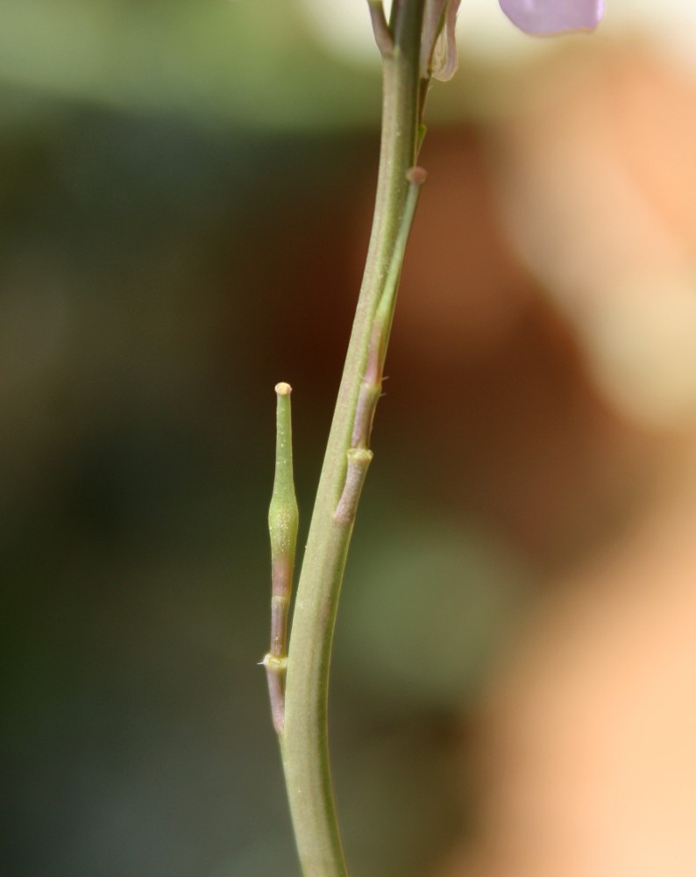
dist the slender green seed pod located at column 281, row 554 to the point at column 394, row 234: 18 mm
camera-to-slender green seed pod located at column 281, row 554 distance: 68 mm
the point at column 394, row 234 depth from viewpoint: 62 mm
